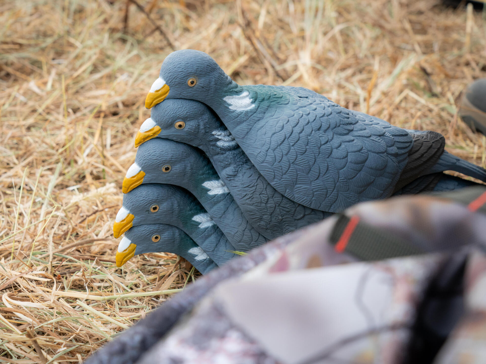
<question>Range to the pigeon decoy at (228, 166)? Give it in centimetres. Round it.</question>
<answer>71</answer>
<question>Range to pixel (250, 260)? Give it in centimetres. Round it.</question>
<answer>43</answer>
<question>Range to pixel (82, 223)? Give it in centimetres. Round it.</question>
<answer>85</answer>
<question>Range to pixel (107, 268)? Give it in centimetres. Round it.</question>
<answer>79</answer>
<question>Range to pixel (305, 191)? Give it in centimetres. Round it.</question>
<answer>67</answer>
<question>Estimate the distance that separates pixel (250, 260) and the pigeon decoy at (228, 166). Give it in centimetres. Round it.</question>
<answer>28</answer>
